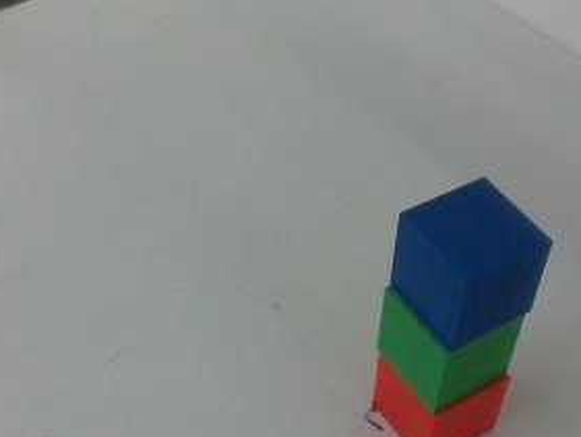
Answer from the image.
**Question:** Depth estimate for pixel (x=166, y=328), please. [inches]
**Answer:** Approximately 21.9 in.

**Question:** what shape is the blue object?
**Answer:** cube

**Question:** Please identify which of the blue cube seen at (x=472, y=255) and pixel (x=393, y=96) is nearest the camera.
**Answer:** Closer: the blue cube seen at (x=472, y=255)

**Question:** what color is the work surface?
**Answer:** white / light grey

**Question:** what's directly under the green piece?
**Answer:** the red cube

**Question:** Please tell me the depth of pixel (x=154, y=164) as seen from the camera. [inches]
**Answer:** Close to 25.9 in.

